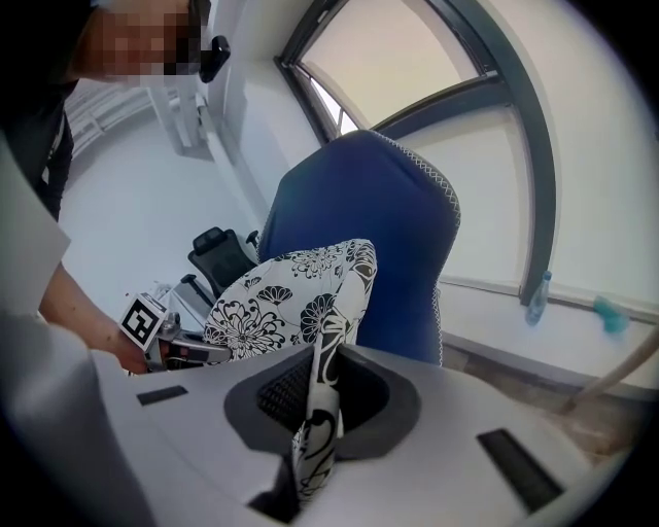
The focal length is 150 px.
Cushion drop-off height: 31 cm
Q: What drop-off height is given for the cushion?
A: 31 cm
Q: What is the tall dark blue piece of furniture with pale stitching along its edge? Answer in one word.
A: Chair
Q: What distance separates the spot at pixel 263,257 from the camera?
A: Relative to the camera, the spot at pixel 263,257 sits at a depth of 15.6 inches.
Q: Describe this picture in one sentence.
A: A wide-angle view shows a gripper holding part of a black and white floral cushion in front of a blue chair, with a person at the left holding another gripper that has a square black and white marker.
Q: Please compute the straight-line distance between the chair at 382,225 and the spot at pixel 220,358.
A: As the crow flies, the chair at 382,225 to the spot at pixel 220,358 is 13.0 inches.
